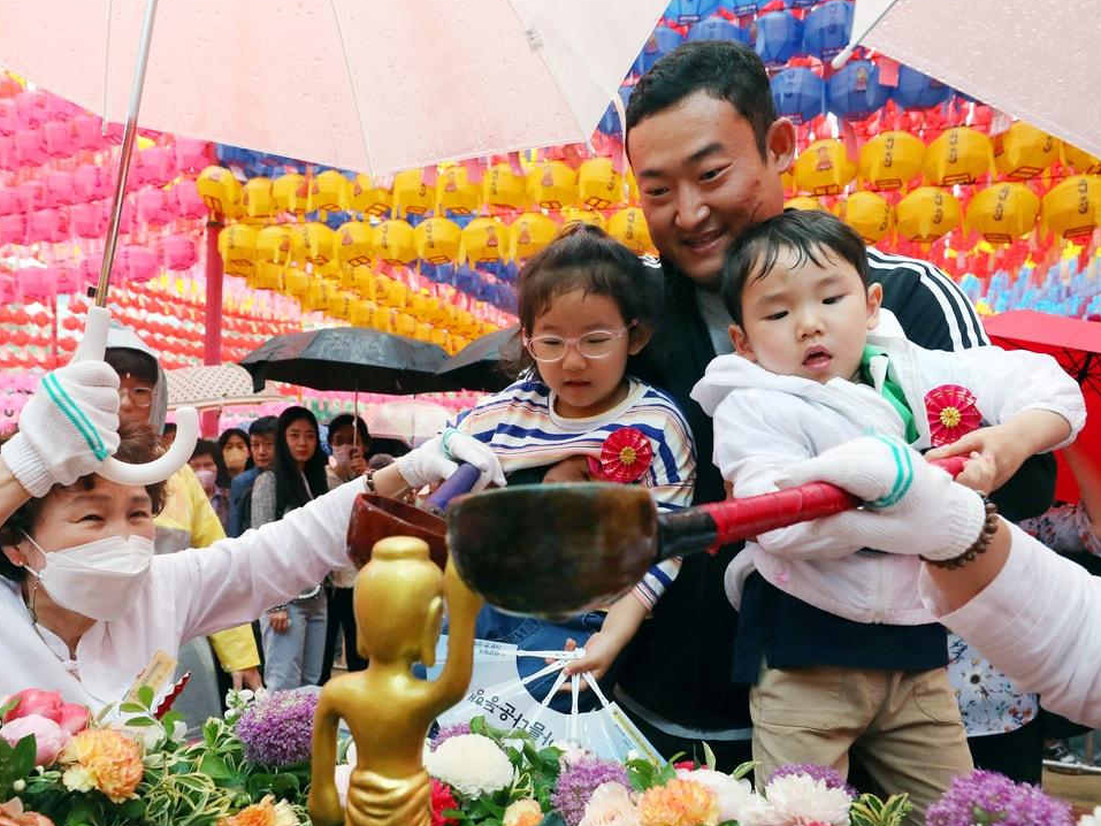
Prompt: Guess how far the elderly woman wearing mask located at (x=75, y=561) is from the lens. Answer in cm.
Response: The depth is 145.1 centimetres.

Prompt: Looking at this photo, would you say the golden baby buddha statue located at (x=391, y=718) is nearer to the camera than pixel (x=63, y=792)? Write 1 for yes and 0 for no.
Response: 1

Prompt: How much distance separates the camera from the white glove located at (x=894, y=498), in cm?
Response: Maybe 94.8 centimetres.

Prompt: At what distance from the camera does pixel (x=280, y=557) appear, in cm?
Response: Close to 155.4 centimetres.

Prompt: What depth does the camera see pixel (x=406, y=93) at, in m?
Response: It's roughly 1.791 metres from the lens.

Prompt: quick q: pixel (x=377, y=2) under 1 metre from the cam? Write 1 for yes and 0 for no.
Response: 0

